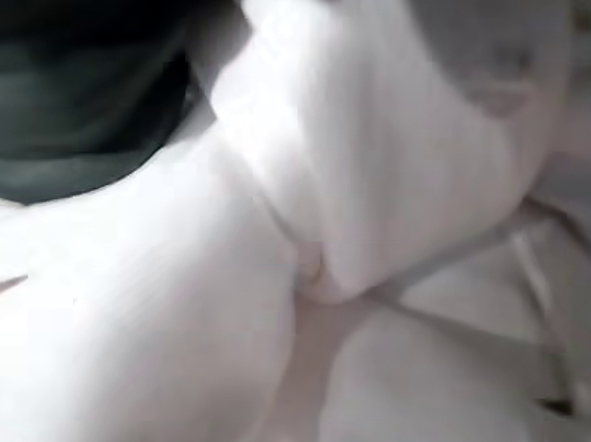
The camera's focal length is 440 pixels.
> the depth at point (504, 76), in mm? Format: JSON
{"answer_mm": 81}
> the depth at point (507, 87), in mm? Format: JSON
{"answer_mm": 80}
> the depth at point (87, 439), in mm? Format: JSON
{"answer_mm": 60}
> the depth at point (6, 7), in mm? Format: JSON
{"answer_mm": 69}
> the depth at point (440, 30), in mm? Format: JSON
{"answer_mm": 77}
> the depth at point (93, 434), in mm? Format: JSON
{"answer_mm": 60}
